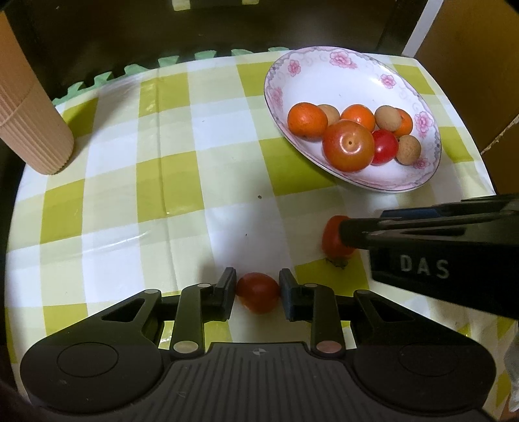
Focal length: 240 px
Tell me the distance between the flowered white bowl at <336, 76> and the glossy red cherry tomato at <258, 292>.
A. 9.6 cm B. 15.0 cm C. 23.5 cm
C
Does the glossy red cherry tomato at <258, 292> measure less than 1.6 cm from side to side?
A. Yes B. No
B
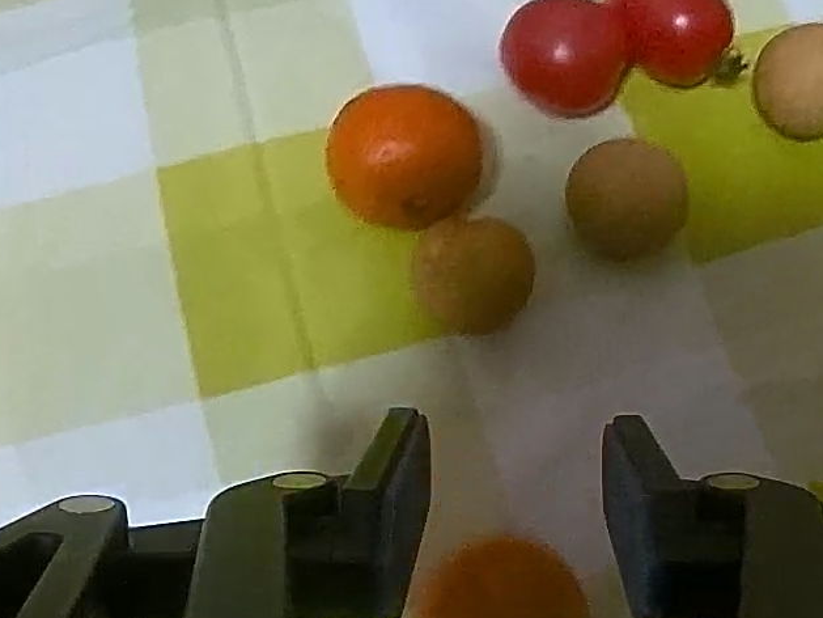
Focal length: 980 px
Tell me the distance between the red tomato at <564, 46> and the orange fruit at <404, 147>.
A. 4.7 cm B. 2.6 cm C. 8.3 cm
A
Does the orange fruit at <404, 147> measure less than 1 cm from side to side?
A. Yes B. No
B
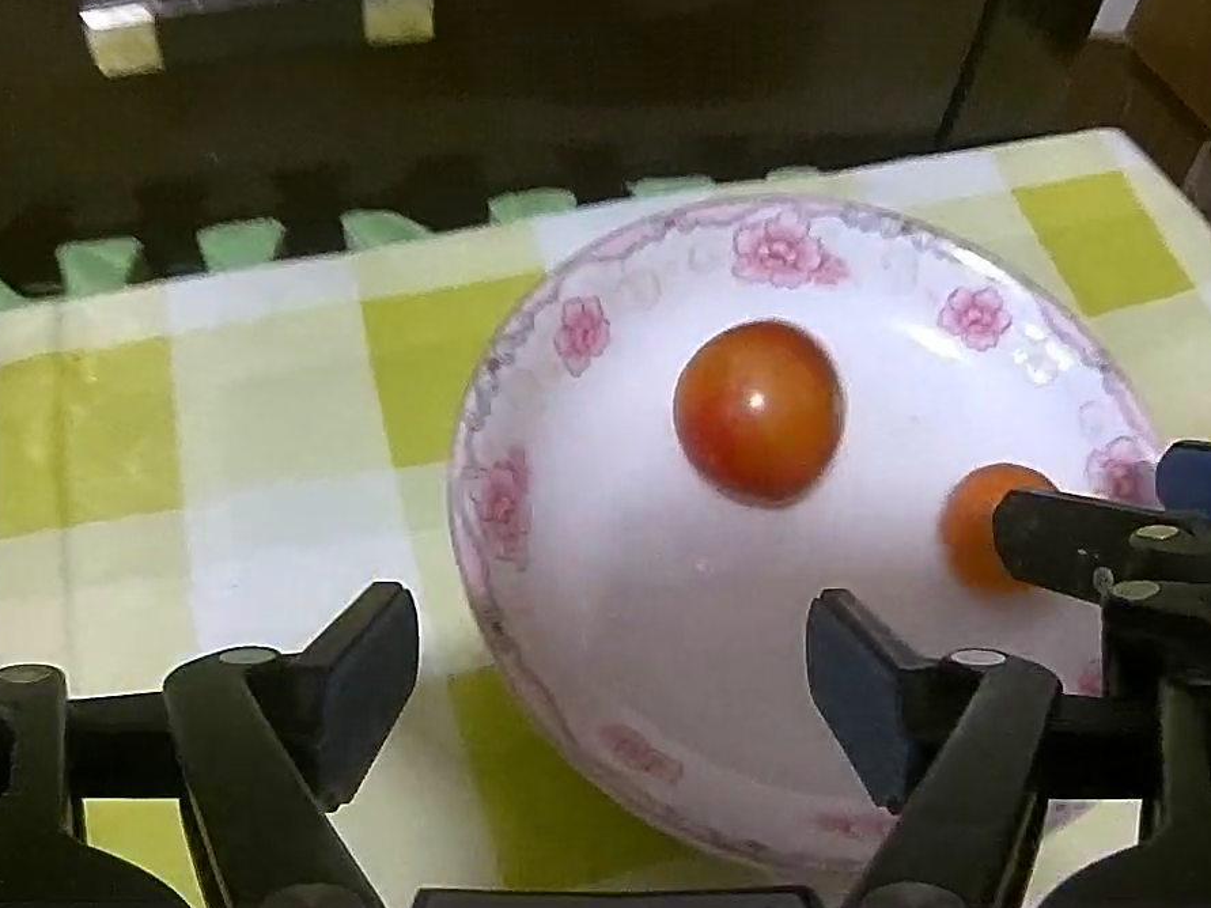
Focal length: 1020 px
Tell me the distance between the red tomato at <760, 416> and the floral bowl at <639, 606>.
A. 8.7 cm B. 1.9 cm C. 5.3 cm D. 3.2 cm
C
Does the red tomato at <760, 416> measure less than 6 cm from side to side?
A. Yes B. No
A
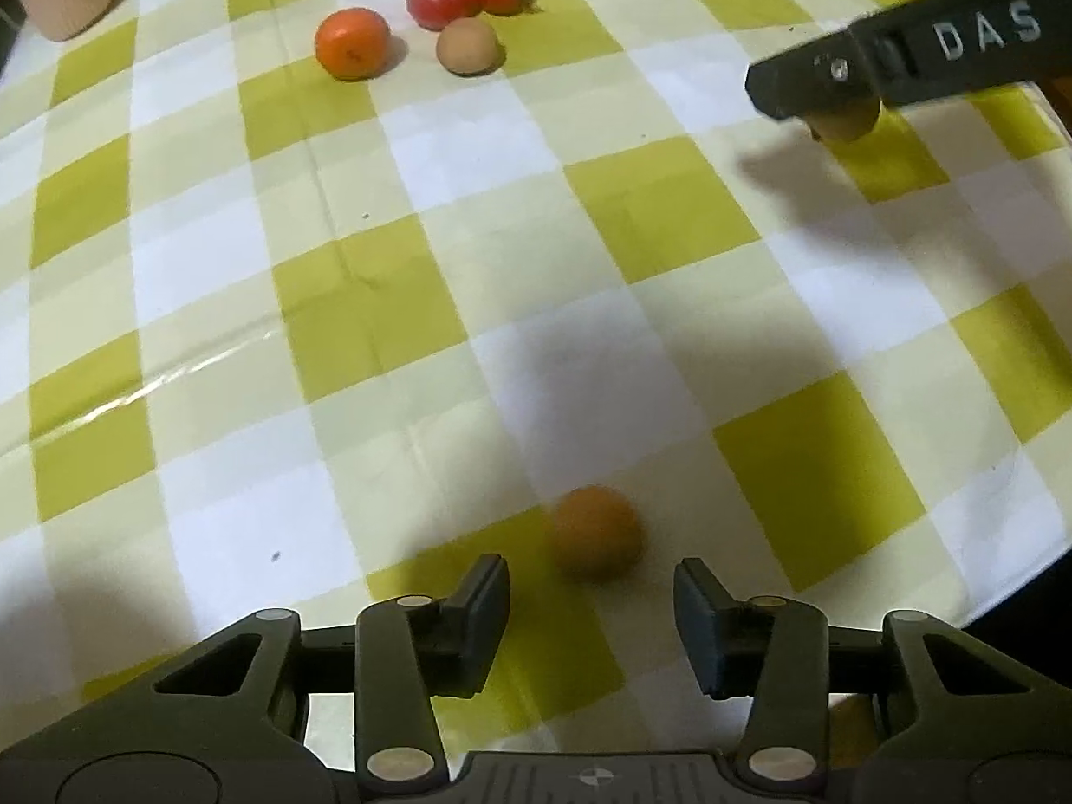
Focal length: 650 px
Does the small olive-brown round fruit at <594, 524> measure less than 1 cm from side to side?
A. No B. Yes
A
